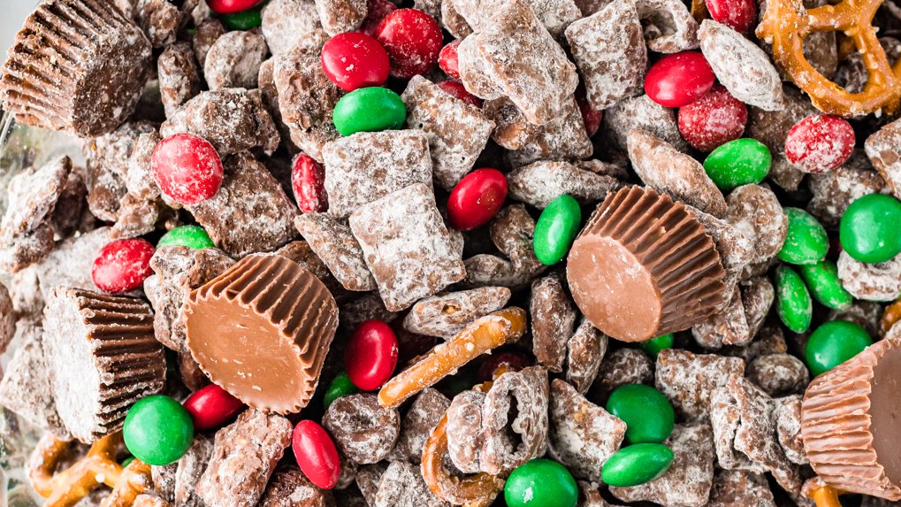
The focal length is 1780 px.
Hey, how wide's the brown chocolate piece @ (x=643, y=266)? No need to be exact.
3 cm
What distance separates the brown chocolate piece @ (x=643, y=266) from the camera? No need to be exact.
32 cm
